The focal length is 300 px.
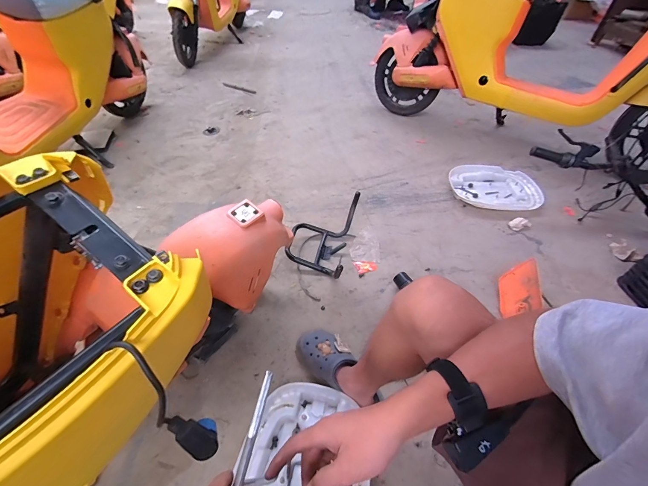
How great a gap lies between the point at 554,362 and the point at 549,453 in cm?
11.6

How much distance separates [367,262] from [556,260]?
663mm

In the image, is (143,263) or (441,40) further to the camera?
(441,40)

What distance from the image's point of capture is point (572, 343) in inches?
12.02

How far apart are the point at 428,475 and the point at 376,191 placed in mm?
964

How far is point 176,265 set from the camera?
0.31 meters

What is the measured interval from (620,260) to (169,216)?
1.64 metres

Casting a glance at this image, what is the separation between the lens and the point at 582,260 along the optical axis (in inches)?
41.17

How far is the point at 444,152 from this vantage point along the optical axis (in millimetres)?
1512

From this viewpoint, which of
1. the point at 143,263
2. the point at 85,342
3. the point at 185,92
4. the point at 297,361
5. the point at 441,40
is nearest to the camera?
the point at 143,263

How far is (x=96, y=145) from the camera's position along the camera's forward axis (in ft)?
4.71

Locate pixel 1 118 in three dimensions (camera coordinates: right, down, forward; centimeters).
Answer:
(-118.0, -45.6, 109.5)

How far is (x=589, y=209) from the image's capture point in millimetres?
1211

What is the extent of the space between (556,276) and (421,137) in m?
0.96

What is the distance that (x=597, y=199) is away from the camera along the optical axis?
1.26 meters

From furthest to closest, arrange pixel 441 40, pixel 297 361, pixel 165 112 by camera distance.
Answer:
pixel 165 112
pixel 441 40
pixel 297 361

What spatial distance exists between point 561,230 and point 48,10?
2.04m

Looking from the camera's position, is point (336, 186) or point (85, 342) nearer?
point (85, 342)

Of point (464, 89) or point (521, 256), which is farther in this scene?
point (464, 89)

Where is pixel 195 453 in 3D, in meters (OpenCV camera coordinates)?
(-0.150, 0.247, 0.351)

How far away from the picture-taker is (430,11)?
141.7 cm

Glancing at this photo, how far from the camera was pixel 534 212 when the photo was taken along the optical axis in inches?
46.61

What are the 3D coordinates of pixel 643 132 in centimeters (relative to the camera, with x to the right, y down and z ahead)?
(133.4, -46.1, 125.4)
